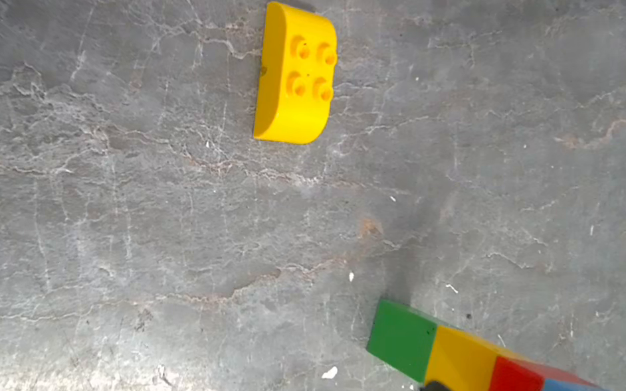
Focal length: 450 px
[request] Please tell me the depth of the point at x=117, y=162 as seen from the camera.
A. 6.9 inches
B. 25.6 inches
C. 3.6 inches
D. 13.3 inches
[reply] A. 6.9 inches
[request] distance camera the point at x=321, y=208
A. 10.2 inches
B. 19.8 inches
[reply] A. 10.2 inches
[request] depth of the point at x=274, y=201
A. 9.3 inches
B. 4.5 inches
C. 2.2 inches
[reply] A. 9.3 inches
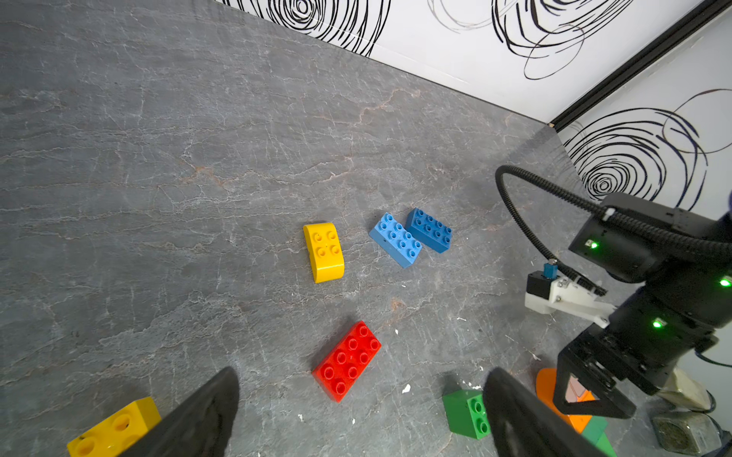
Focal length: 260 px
[request] Please tell me the depth of the point at x=649, y=126 as seen from the camera.
A. 49.9 inches
B. 23.6 inches
[reply] B. 23.6 inches
[request] distance camera the point at x=335, y=23
A. 18.3 inches
B. 9.3 inches
[reply] A. 18.3 inches
[request] depth of the point at x=633, y=119
A. 24.7 inches
B. 40.5 inches
[reply] A. 24.7 inches
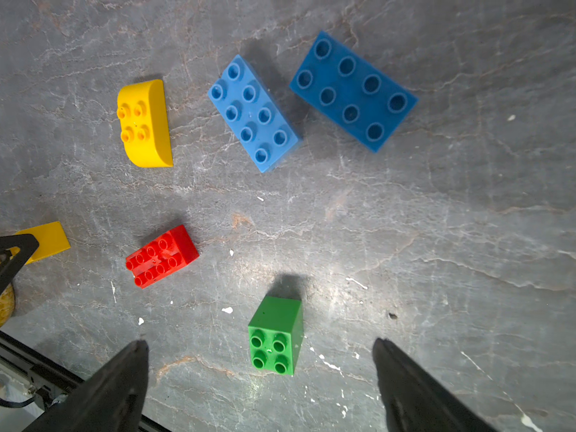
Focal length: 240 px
[request] Please tell me the depth of the point at x=167, y=266 as seen from the camera.
A. 7.9 inches
B. 17.0 inches
[reply] A. 7.9 inches
[request] distance camera the point at x=171, y=103
A. 7.3 inches
B. 15.3 inches
[reply] A. 7.3 inches
[request] depth of the point at x=34, y=58
A. 1.8 inches
B. 17.8 inches
C. 3.8 inches
D. 8.3 inches
[reply] D. 8.3 inches
